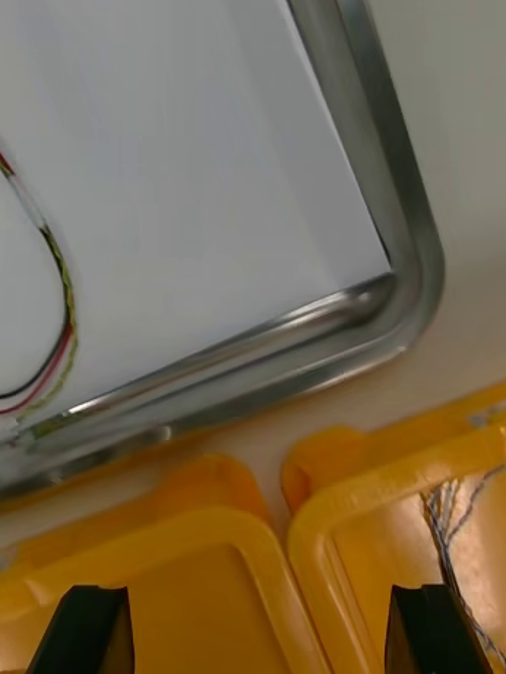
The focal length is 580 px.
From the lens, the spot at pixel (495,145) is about 258 millimetres away.
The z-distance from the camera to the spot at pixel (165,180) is 248 millimetres.
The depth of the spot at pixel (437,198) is 261 millimetres.
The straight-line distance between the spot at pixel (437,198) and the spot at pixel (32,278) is 185 millimetres.
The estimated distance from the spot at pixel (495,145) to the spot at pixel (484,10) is 57 millimetres.
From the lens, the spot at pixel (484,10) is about 244 millimetres away.
